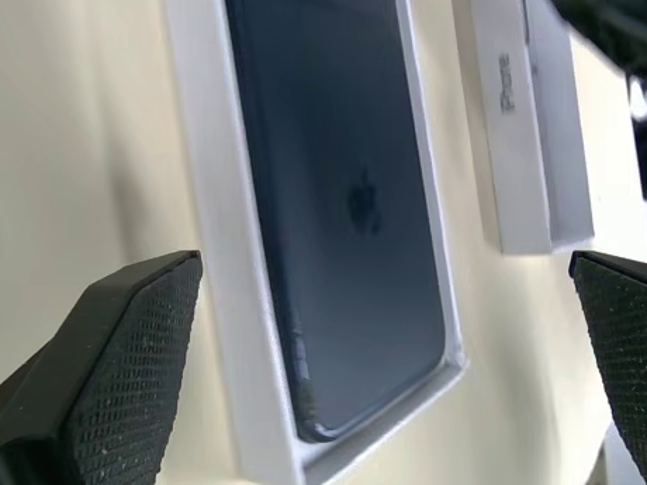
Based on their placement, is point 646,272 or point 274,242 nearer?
point 646,272

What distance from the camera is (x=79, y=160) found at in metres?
0.120

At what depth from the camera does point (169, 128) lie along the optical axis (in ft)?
0.449

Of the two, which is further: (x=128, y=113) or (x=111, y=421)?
(x=128, y=113)

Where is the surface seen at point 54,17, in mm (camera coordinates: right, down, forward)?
(-58, -49, 118)

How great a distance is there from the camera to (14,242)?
108 millimetres

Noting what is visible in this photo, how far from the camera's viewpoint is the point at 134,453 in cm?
7.3

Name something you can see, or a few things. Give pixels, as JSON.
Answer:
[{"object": "phone", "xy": [336, 146]}]

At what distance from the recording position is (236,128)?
127 mm

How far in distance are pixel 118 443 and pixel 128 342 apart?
0.040ft

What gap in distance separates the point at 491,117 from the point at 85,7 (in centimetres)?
23.3

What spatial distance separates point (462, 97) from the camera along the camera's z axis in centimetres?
28.7

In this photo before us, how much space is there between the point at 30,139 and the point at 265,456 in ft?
0.291

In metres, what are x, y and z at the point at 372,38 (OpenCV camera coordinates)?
(0.015, -0.064, 0.172)

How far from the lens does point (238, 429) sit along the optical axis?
140 millimetres

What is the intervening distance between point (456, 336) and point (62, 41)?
6.10 inches

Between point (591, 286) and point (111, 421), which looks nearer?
point (111, 421)

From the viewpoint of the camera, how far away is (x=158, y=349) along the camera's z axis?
0.270 ft
